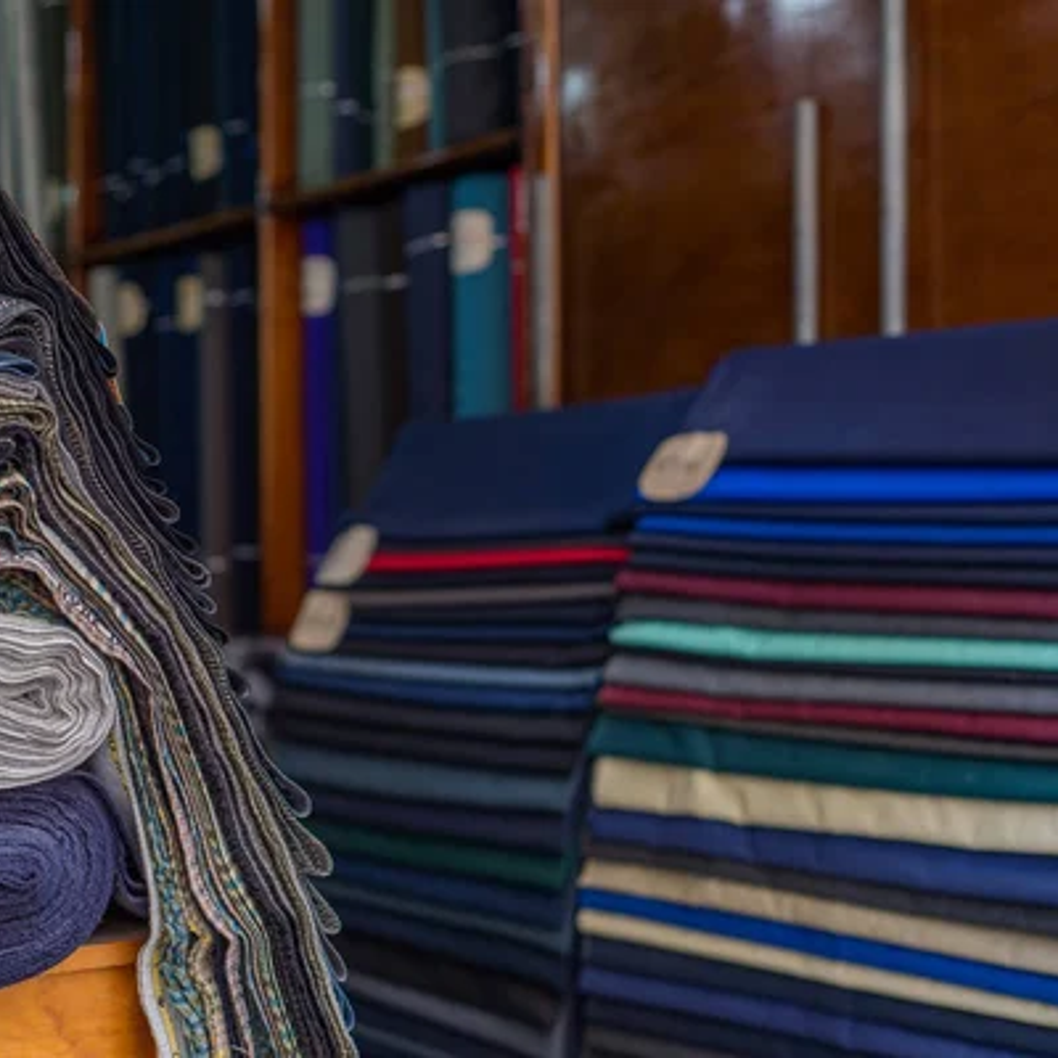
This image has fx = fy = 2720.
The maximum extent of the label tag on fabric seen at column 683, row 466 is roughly 7 centimetres.
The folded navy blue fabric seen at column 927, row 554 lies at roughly 178 centimetres from the camera.
